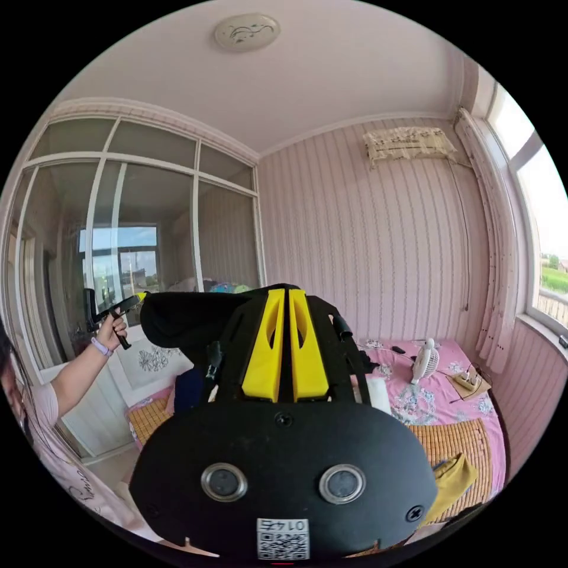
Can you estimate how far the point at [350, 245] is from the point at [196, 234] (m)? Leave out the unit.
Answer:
1.6
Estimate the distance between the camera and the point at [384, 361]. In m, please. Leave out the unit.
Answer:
1.2
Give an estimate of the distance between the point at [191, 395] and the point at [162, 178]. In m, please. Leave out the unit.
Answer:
1.9
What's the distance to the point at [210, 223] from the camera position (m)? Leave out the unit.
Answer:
1.7
